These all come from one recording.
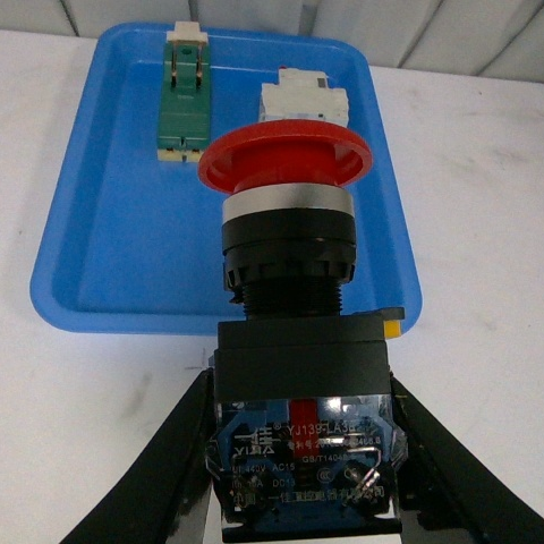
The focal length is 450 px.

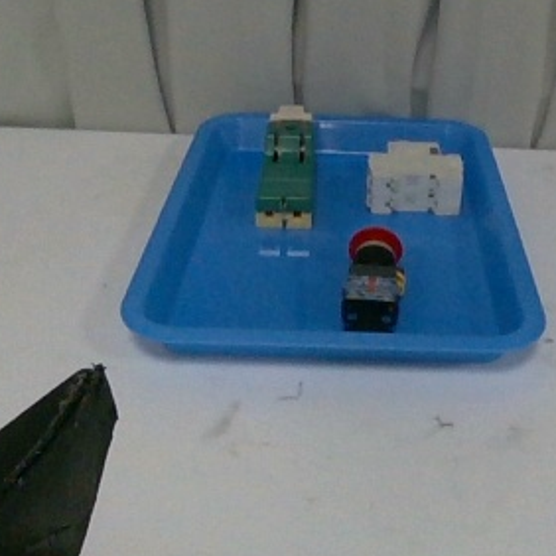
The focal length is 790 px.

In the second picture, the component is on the right.
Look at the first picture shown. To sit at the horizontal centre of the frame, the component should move right.
